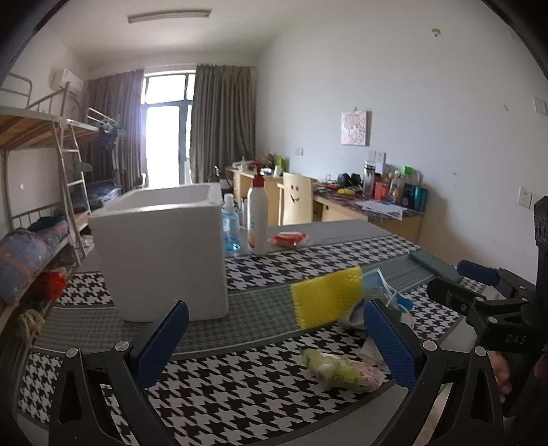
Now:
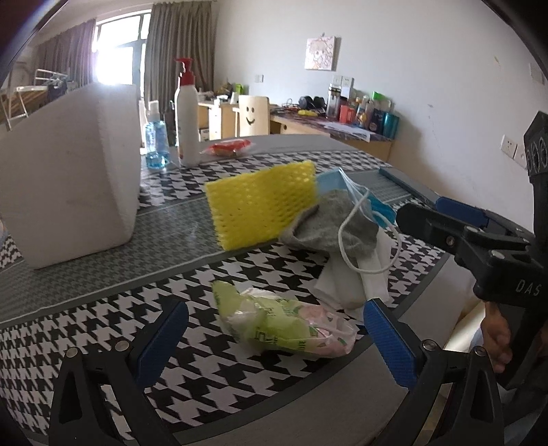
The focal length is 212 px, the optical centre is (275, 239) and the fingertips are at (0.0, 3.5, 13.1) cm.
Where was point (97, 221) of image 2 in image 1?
[206, 300]
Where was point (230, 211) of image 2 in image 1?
[308, 304]
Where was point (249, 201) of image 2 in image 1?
[320, 297]
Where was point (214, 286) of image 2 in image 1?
[304, 351]
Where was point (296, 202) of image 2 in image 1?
[348, 296]
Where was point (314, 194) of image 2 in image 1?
[360, 291]
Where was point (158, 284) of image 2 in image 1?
[257, 349]
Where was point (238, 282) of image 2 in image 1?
[312, 349]
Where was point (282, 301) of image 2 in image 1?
[343, 359]
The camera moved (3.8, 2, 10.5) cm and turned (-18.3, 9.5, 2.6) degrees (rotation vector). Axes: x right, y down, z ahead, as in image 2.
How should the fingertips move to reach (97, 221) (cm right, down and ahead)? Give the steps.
Match in image 1: (206, 300)
Lens distortion: too large to triangulate
Estimated depth ≈ 14.7 cm
Right of the camera ≈ -16.9 cm
Down from the camera ≈ -1.7 cm
Offset = (right, down, depth) - fingertips = (-16.9, -1.7, 14.7) - (0.0, 3.5, 13.1) = (-16.9, -5.2, 1.6) cm
If I closed now, would that point be between the fingertips? no
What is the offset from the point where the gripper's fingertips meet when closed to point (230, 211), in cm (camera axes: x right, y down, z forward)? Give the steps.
Match in image 1: (308, 304)
Lens distortion: too large to triangulate
Estimated depth ≈ 17.7 cm
Right of the camera = (x - centre x) · depth / focal length = (230 - 275) · 17.7 / 212 = -3.8 cm
Down from the camera = (y - centre y) · depth / focal length = (211 - 239) · 17.7 / 212 = -2.3 cm
Offset = (right, down, depth) - fingertips = (-3.8, -2.3, 17.7) - (0.0, 3.5, 13.1) = (-3.8, -5.8, 4.6) cm
If I closed now, would that point be between the fingertips? no
